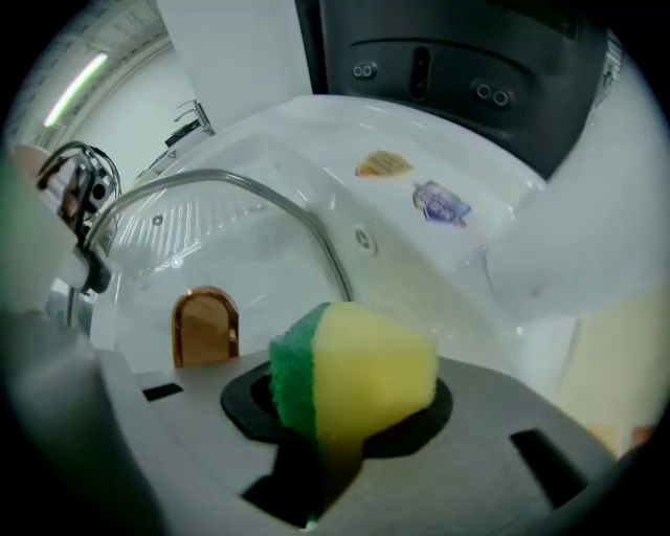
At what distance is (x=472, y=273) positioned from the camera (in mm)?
66

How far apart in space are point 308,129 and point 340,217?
0.144 m

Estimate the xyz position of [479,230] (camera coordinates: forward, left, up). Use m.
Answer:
(0.072, -0.084, 0.019)

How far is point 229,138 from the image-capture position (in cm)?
20.9

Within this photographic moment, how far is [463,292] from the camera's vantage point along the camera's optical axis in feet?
0.213

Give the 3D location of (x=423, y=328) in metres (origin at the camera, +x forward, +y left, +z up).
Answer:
(0.101, -0.064, -0.047)

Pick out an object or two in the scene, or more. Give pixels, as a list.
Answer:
- sponge [352, 366]

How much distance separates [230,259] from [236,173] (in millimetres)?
165

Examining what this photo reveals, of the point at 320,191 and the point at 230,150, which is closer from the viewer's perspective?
the point at 320,191

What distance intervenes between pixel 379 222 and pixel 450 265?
4.9 cm

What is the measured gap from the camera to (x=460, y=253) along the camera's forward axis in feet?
0.234

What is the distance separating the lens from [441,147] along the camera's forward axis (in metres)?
0.097

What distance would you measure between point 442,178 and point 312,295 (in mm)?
178

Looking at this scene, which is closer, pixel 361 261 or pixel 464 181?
pixel 464 181

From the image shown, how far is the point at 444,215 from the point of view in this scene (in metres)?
0.082

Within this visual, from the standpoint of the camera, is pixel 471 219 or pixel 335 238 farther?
pixel 335 238

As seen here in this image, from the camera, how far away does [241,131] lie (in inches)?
8.36

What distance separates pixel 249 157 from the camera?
23.8 centimetres
